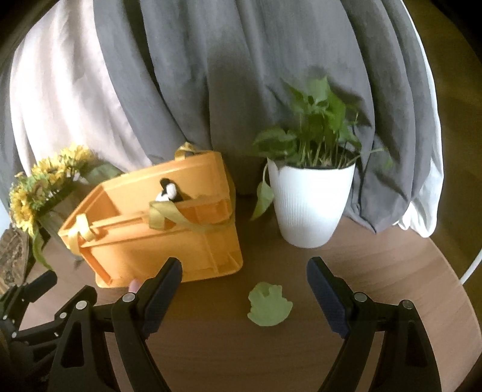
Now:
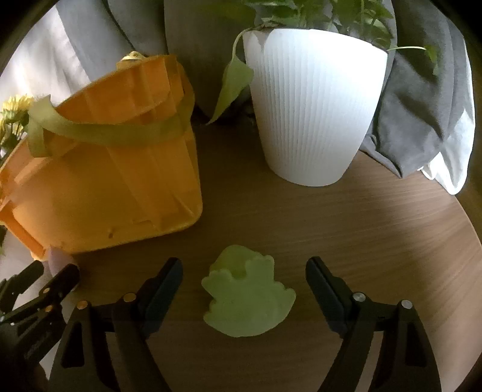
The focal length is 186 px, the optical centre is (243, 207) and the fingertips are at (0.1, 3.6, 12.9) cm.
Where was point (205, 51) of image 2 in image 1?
[239, 151]
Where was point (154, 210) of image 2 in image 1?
[215, 262]
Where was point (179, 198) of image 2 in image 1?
[230, 256]
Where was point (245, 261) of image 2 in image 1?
[268, 288]
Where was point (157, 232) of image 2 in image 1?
[217, 274]
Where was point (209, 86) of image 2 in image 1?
[241, 176]
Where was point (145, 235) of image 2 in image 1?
[208, 276]
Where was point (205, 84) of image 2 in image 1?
[239, 173]
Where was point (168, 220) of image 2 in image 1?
[223, 268]
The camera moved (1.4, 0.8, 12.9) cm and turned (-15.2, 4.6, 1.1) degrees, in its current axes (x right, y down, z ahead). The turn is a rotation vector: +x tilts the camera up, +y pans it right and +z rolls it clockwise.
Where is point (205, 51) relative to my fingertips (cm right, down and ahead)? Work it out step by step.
Match in image 1: (239, 151)
Lens distortion: too large to triangulate
Depth ≈ 17.8 cm
Right of the camera ≈ -5.0 cm
Down from the camera ≈ -20.6 cm
From the fingertips = (right, down, depth) − fingertips = (-5.0, -20.6, 17.8) − (0.1, 3.6, 12.9) = (-5.1, -24.2, 4.9) cm
Between the fingers? no
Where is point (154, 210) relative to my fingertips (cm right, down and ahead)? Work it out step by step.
Match in image 1: (215, 262)
Lens distortion: too large to triangulate
Depth ≈ 14.3 cm
Right of the camera ≈ -7.4 cm
Down from the camera ≈ 0.3 cm
From the fingertips = (right, down, depth) − fingertips = (-7.4, 0.3, 14.3) − (0.1, 3.6, 12.9) = (-7.5, -3.3, 1.4) cm
Between the fingers? no
